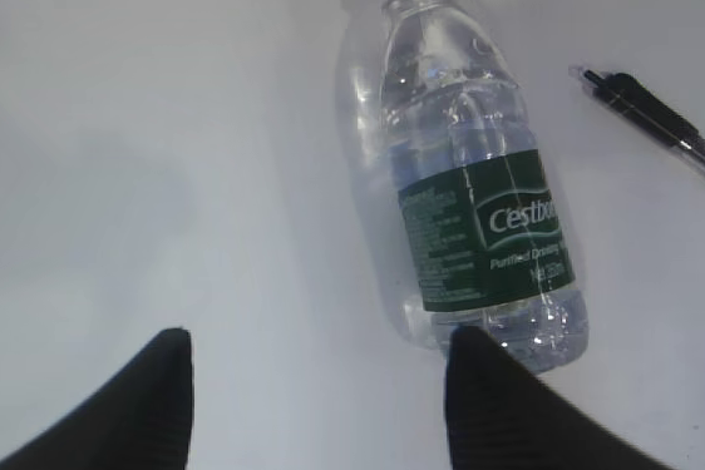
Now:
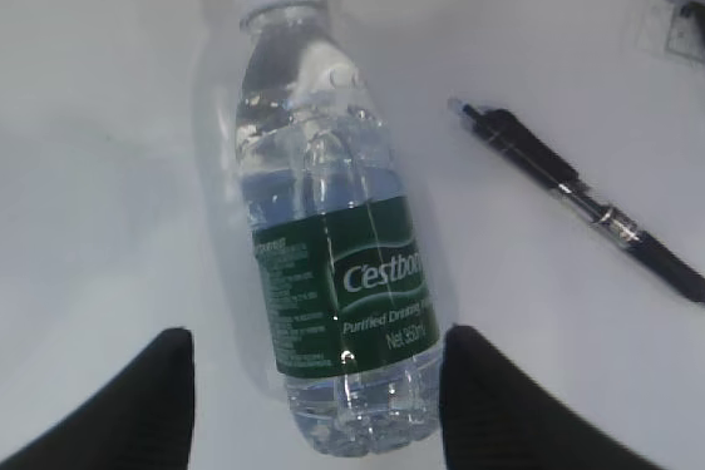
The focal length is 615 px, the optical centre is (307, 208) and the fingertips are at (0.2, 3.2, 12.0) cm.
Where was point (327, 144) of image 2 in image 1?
[465, 105]
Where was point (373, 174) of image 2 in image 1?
[509, 130]
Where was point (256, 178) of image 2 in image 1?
[401, 141]
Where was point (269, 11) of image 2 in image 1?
out of view
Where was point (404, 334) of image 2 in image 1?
[546, 269]
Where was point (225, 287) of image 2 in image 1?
[369, 245]
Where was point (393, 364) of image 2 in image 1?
[535, 296]
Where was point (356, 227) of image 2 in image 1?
[497, 176]
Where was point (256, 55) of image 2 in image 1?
[398, 32]
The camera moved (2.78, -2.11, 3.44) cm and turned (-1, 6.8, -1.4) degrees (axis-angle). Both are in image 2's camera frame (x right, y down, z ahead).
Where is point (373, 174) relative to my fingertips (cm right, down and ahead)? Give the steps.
Same point in image 1: (509, 130)
Lens distortion: small
Without the rotation = (509, 130) rotated by (1, -6.8, 1.4) degrees = (433, 126)
Disparity in x = 433 - 373 = 60 px
Pixels from centre = 433 - 307 = 126 px
Depth = (focal length * move right - pixels from centre * move ahead) / disparity = (615 * 2.78 - 126 * 3.44) / 60 = (1709.7 - 433.44) / 60 = 1276.26 / 60 = 21.3 cm
Right of the camera = (x - centre x) * depth / focal length = (373 - 307) * 21.3 / 615 = 2.3 cm
Down from the camera = (y - centre y) * depth / focal length = (174 - 208) * 21.3 / 615 = -1.2 cm
Offset = (right, down, depth) - fingertips = (2.3, -1.2, 21.3) - (0.2, 3.2, 12.0) = (2.1, -4.4, 9.3) cm
Between the fingers? no
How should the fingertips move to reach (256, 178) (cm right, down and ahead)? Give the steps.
Same point in image 1: (401, 141)
Lens distortion: small
Without the rotation = (401, 141) rotated by (1, -6.8, 1.4) degrees = (329, 132)
Disparity in x = 329 - 256 = 73 px
Pixels from centre = 329 - 307 = 22 px
Depth = (focal length * move right - pixels from centre * move ahead) / disparity = (615 * 2.78 - 22 * 3.44) / 73 = (1709.7 - 75.68) / 73 = 1634.02 / 73 = 22.4 cm
Right of the camera = (x - centre x) * depth / focal length = (256 - 307) * 22.4 / 615 = -1.9 cm
Down from the camera = (y - centre y) * depth / focal length = (178 - 208) * 22.4 / 615 = -1.1 cm
Offset = (right, down, depth) - fingertips = (-1.9, -1.1, 22.4) - (0.2, 3.2, 12.0) = (-2.1, -4.3, 10.4) cm
Between the fingers? no
